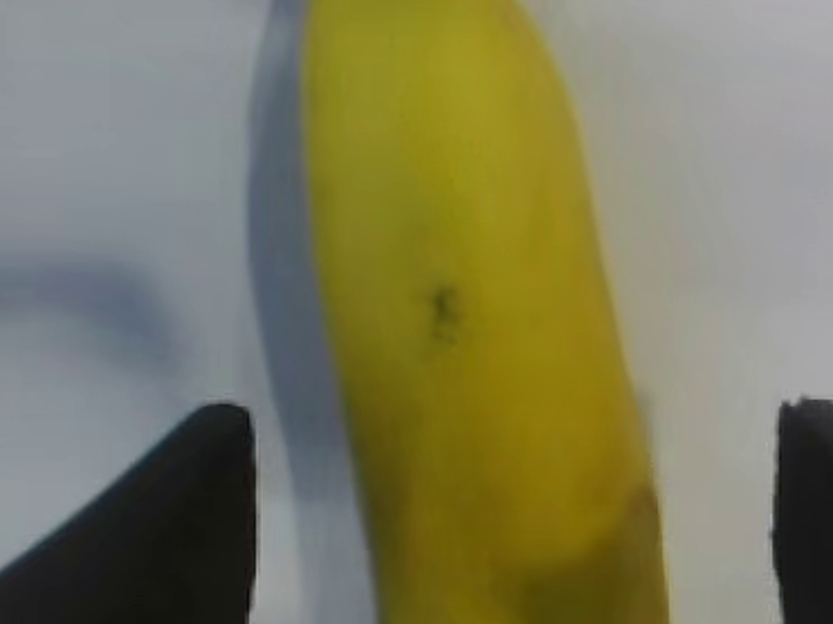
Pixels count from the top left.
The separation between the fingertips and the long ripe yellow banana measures 0.7 in.
